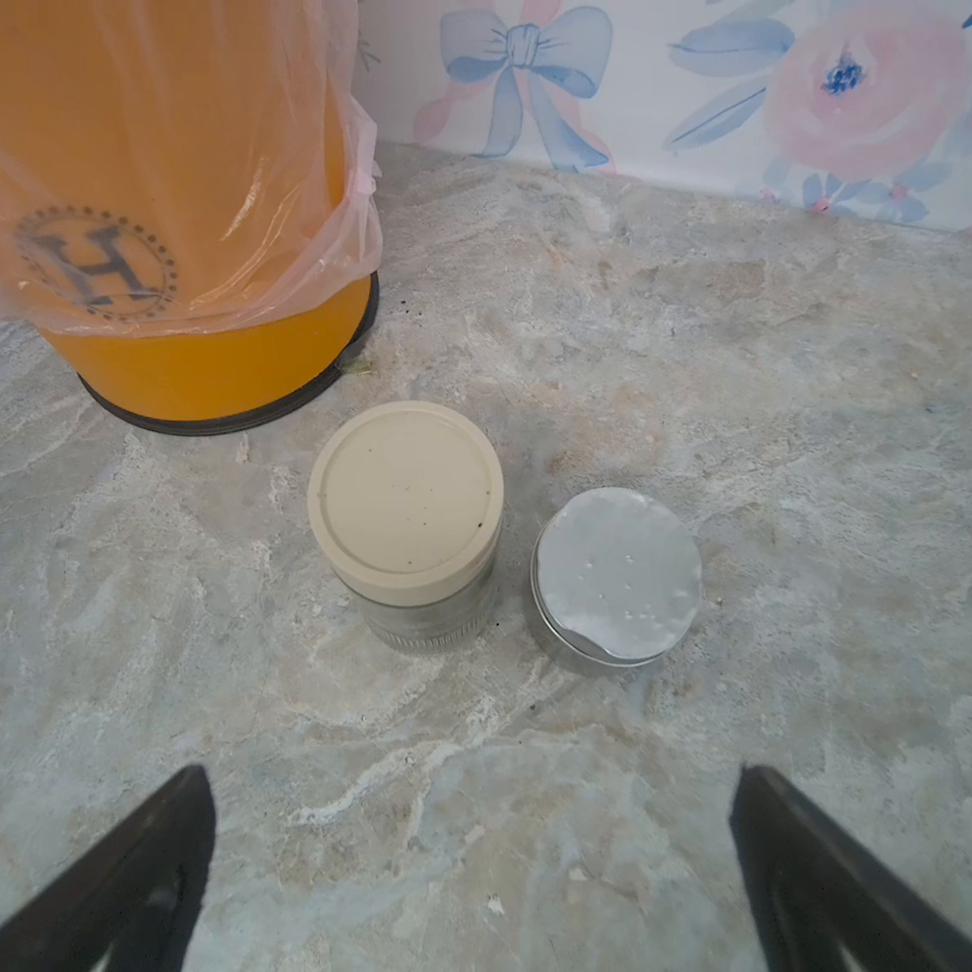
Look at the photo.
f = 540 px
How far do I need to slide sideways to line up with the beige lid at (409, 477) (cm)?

Left 3.4 centimetres.

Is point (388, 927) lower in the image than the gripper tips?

Yes.

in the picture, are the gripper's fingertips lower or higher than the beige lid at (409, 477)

Lower.

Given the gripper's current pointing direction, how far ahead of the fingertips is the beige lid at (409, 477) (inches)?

5.5 inches.

